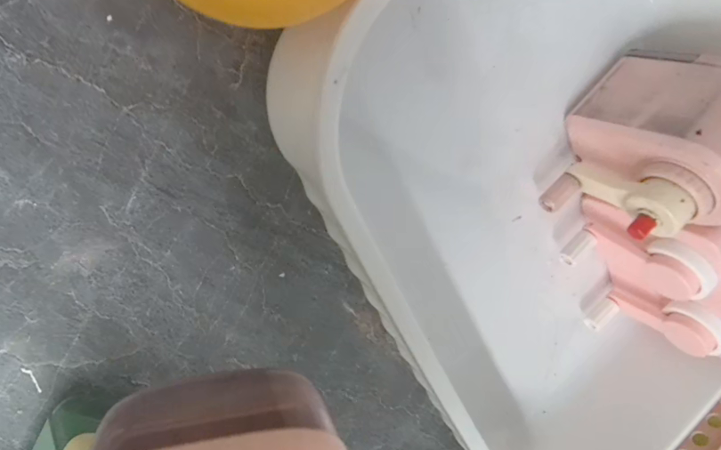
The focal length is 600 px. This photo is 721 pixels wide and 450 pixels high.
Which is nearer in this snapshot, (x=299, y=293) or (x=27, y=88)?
(x=27, y=88)

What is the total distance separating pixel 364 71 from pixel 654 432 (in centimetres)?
29.6

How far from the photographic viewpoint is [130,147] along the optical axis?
0.735 feet

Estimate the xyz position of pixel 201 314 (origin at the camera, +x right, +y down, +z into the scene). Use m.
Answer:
(-0.075, 0.039, 0.269)

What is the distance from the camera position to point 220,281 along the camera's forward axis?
0.886 feet

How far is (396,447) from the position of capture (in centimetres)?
38.7

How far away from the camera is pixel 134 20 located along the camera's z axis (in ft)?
0.692

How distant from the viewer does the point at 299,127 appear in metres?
0.219

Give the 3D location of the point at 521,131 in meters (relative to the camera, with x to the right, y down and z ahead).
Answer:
(0.081, -0.047, 0.353)

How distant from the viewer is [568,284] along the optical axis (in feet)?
1.402

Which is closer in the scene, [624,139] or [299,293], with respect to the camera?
[299,293]

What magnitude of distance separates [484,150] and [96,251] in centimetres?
20.9

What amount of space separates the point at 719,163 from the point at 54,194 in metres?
0.294

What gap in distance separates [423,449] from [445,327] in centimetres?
8.5

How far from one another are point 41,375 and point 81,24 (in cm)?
13.6

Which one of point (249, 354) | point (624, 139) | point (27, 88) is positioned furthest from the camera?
point (624, 139)

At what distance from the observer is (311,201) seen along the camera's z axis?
26.5 centimetres

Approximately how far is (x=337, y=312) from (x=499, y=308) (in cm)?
12.0

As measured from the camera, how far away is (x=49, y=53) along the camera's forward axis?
195 millimetres

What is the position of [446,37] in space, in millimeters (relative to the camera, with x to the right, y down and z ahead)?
(37, -83, 301)

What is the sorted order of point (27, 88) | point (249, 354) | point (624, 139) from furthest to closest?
point (624, 139) > point (249, 354) > point (27, 88)

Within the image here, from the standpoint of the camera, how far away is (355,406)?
35.3 cm
